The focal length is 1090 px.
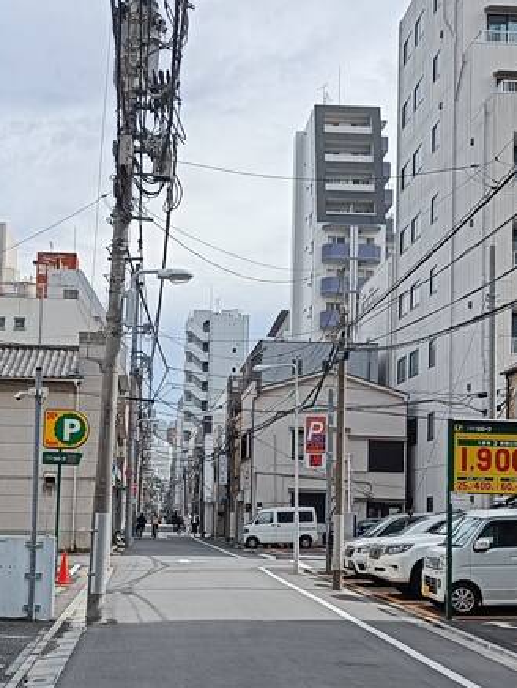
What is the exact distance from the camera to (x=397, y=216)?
56446mm

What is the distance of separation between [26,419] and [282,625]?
20.9 m

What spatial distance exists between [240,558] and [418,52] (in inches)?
1139

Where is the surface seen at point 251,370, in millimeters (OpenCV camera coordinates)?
(-514, 1846, 72916)

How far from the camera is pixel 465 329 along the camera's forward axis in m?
45.1

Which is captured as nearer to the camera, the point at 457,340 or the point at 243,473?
the point at 457,340

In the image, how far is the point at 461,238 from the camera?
46070 mm

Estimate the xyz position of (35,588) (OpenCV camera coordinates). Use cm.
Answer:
(-350, 383, 1667)

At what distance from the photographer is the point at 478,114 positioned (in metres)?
45.5

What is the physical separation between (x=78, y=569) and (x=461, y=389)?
21.3 m

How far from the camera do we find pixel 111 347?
1952cm

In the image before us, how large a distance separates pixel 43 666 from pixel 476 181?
3572 cm

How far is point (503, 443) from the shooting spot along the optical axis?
62.4 ft

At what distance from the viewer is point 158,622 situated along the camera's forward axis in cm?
1684

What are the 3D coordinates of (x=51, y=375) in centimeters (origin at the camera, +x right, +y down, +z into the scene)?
(-694, 106, 3618)

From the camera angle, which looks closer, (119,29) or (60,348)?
(119,29)

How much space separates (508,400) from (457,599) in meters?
14.9

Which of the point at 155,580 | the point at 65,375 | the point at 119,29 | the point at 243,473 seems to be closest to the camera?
the point at 119,29

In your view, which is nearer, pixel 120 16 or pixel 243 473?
pixel 120 16

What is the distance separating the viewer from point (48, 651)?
1380cm

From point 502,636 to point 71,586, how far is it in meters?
11.2

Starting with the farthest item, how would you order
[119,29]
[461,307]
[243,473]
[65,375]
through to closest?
[243,473] > [461,307] > [65,375] > [119,29]

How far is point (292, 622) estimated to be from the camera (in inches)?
671
